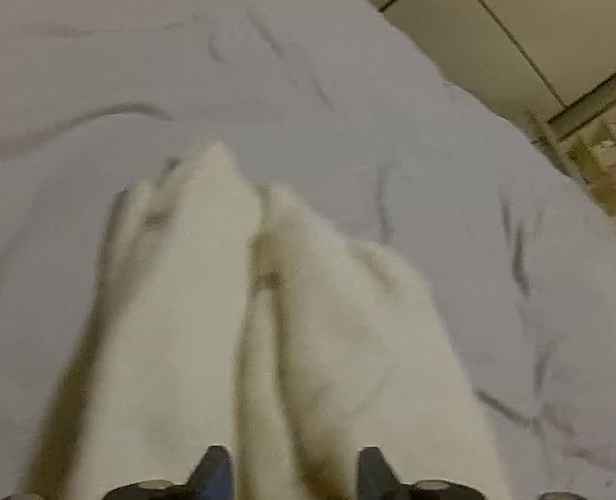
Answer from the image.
checking depth order, the spot at (x=537, y=348) or the spot at (x=512, y=24) nearer the camera?

The spot at (x=537, y=348).

So how far away from us is the spot at (x=515, y=395) in this picture?

0.63 m.

If I'm looking through this camera, how far away is the spot at (x=138, y=85)?

0.40 m.

I want to know how far the spot at (x=487, y=23) is from the camera.

2.06 m.

How far is it from the spot at (x=537, y=348) over to the spot at (x=598, y=145)?

1.66 m.

the camera and the spot at (x=562, y=94) more than 3 m apart?

No.

